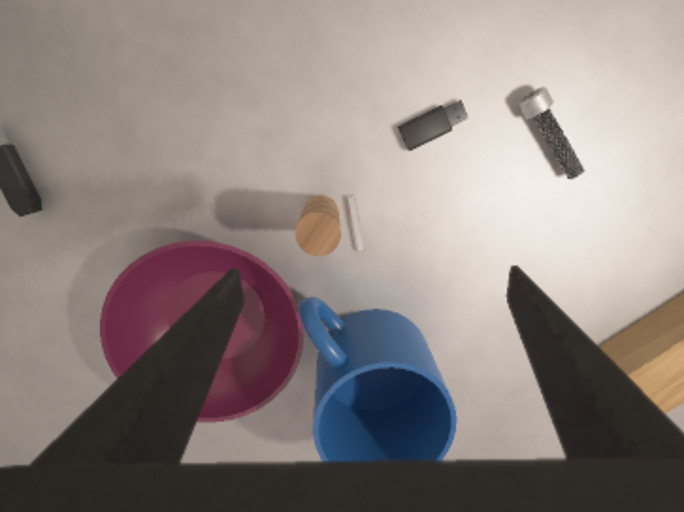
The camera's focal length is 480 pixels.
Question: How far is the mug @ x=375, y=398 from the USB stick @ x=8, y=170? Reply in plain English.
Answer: The vector from the mug @ x=375, y=398 to the USB stick @ x=8, y=170 has a length of 0.262 metres.

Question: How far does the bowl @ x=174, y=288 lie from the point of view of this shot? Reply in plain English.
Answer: The camera sees the bowl @ x=174, y=288 at a depth of 0.311 metres.

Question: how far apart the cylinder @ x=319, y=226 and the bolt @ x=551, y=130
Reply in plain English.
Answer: In the real scene, the cylinder @ x=319, y=226 and the bolt @ x=551, y=130 are separated by 0.156 metres, point to point.

